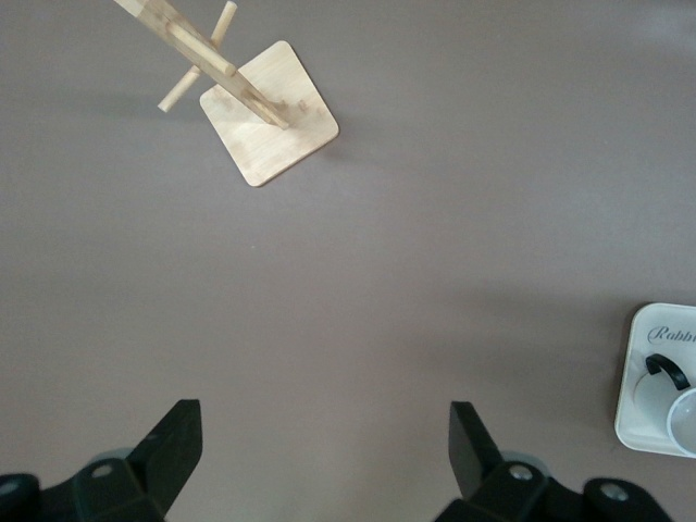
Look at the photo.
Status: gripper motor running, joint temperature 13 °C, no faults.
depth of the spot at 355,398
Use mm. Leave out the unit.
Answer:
661
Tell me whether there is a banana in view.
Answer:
No, there isn't.
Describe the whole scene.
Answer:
A plain grey-brown surface is seen from above, with a wooden stand with pegs and a square base near the top left. At the right edge, a white mug sits on a white tray with lettering on it. Two black gripper fingers reach in from the bottom of the photo.
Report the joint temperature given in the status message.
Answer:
The joint temperature is 13 °C.
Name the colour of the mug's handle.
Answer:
The mug's handle is black.
